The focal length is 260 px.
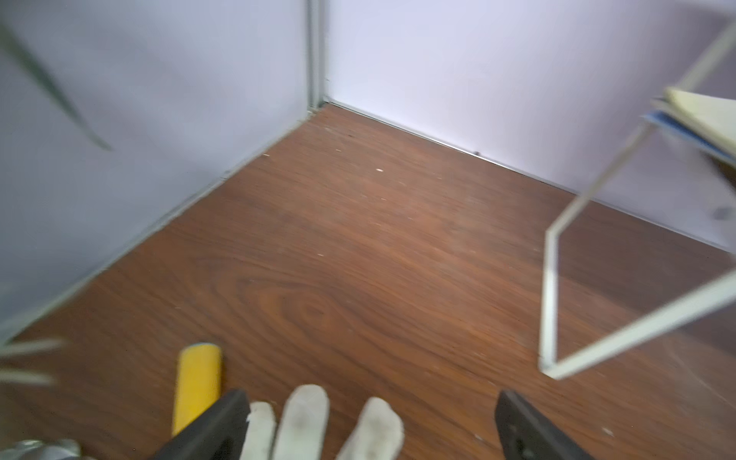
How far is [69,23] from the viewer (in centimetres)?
18.7

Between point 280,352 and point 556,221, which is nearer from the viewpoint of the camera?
point 280,352

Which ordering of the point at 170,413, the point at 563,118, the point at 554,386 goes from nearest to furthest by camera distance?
the point at 170,413, the point at 554,386, the point at 563,118

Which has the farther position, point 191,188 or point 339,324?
point 191,188

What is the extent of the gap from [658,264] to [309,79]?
0.586 meters

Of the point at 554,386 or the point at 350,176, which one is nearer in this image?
the point at 554,386

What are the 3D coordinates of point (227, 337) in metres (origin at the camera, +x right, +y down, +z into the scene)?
(-0.114, 0.084, 0.213)

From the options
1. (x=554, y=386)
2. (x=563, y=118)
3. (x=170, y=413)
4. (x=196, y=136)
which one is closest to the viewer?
(x=170, y=413)

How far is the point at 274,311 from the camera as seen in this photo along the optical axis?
232mm

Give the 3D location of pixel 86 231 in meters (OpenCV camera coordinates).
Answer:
(-0.265, 0.002, 0.243)

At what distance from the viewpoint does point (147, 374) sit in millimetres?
191

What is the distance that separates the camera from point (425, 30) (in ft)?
1.328

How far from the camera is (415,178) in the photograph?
384 mm

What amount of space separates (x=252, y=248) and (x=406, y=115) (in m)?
0.372

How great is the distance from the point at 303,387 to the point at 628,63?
21.31 inches

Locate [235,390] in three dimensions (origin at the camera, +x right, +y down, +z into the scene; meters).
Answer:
(-0.043, 0.049, 0.083)

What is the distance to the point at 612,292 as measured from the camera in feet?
0.969

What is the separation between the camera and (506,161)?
0.481m

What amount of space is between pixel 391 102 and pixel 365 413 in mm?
466

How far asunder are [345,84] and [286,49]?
0.445ft

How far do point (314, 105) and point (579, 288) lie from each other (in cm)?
49.3

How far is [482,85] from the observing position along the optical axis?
1.394 ft

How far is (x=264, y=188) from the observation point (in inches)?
13.03
